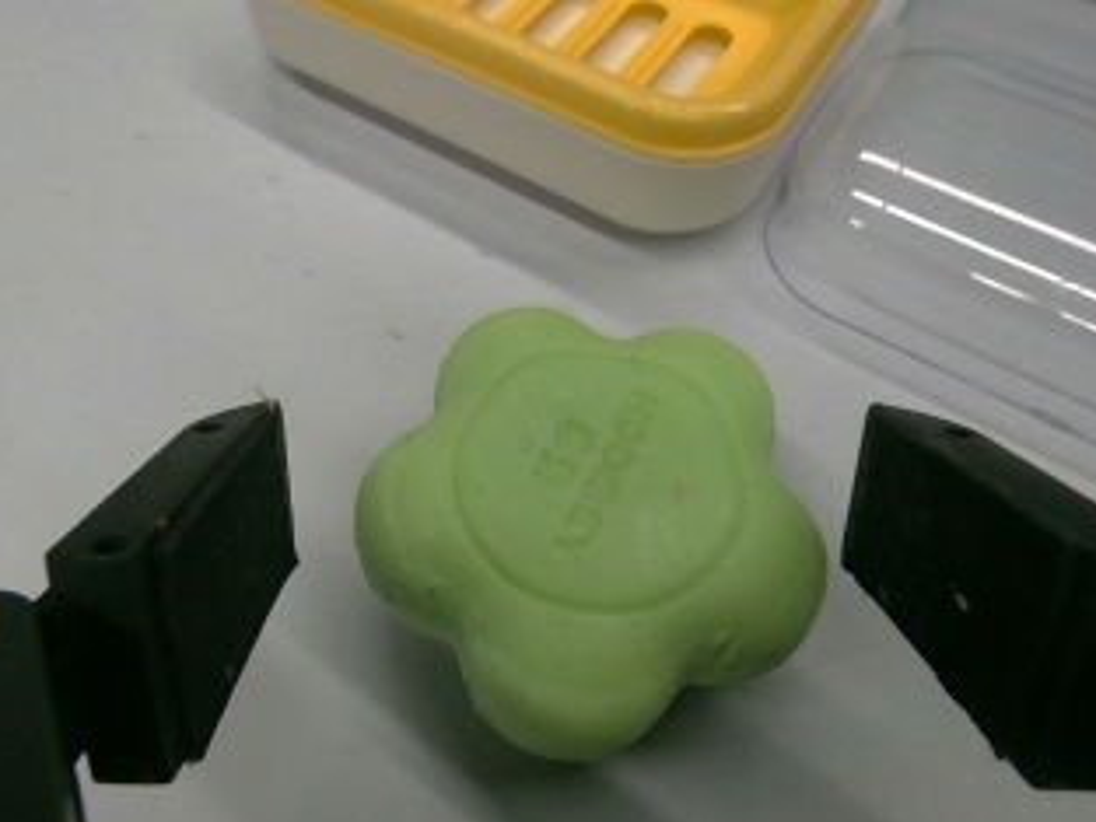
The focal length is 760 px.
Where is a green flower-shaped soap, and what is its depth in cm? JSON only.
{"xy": [597, 526], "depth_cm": 9.7}
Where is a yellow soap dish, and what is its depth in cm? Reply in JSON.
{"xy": [586, 68], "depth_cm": 13.6}
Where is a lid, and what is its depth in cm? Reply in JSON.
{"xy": [1041, 211], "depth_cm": 16.6}
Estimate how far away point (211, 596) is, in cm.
7.3
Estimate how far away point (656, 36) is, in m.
0.183
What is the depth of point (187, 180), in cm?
17.5
